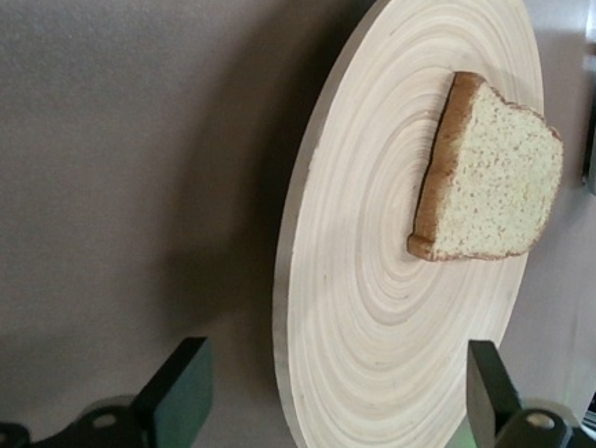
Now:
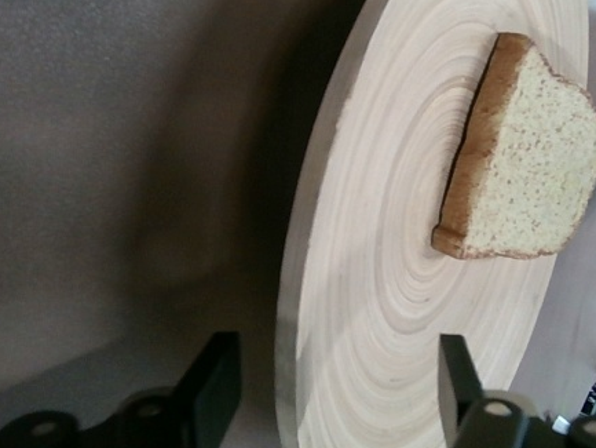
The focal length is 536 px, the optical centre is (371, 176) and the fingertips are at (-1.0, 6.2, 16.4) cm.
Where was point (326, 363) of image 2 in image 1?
[315, 343]
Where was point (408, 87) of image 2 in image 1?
[374, 126]
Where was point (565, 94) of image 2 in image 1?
[519, 118]
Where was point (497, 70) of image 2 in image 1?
[455, 103]
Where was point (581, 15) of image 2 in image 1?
[531, 50]
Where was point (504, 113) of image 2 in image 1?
[462, 139]
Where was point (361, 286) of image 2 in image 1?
[344, 285]
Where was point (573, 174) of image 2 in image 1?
[533, 185]
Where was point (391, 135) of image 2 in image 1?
[363, 164]
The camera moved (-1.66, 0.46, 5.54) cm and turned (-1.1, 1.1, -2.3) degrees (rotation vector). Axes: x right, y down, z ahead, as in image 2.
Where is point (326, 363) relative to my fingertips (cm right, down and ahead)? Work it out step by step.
Same point in image 1: (315, 343)
Lens distortion: small
With the camera's turn undone = (315, 343) rotated by (1.1, -1.1, 2.3) degrees = (298, 330)
Parallax in y = 330 - 363 = -33 px
Pixels from centre = 330 - 176 = 154 px
Depth = (focal length * move down - pixels from centre * move ahead) / parallax = (536 * 0.46 - 154 * 5.54) / (-33) = (246.56 - 853.16) / (-33) = -606.6 / (-33) = 18.4 cm
Right of the camera = (x - centre x) * depth / focal length = (326 - 371) * 18.4 / 536 = -1.5 cm
Down from the camera = (y - centre y) * depth / focal length = (363 - 176) * 18.4 / 536 = 6.4 cm
From the fingertips = (right, down, depth) - fingertips = (-1.5, 6.4, 18.4) - (-1.0, 6.2, 16.4) = (-0.5, 0.2, 2.0) cm
Between the fingers? no
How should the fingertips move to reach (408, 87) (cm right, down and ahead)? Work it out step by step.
Same point in image 1: (374, 126)
Lens distortion: small
With the camera's turn undone = (374, 126) rotated by (1.1, -1.1, 2.3) degrees = (366, 116)
Parallax in x = 366 - 408 = -42 px
Pixels from centre = 366 - 371 = -5 px
Depth = (focal length * move right - pixels from centre * move ahead) / parallax = (536 * (-1.66) - (-5) * 5.54) / (-42) = (-889.76 - (-27.7)) / (-42) = -862.06 / (-42) = 20.5 cm
Right of the camera = (x - centre x) * depth / focal length = (408 - 371) * 20.5 / 536 = 1.4 cm
Down from the camera = (y - centre y) * depth / focal length = (87 - 176) * 20.5 / 536 = -3.4 cm
From the fingertips = (right, down, depth) - fingertips = (1.4, -3.4, 20.5) - (-1.0, 6.2, 16.4) = (2.4, -9.6, 4.1) cm
Between the fingers? no
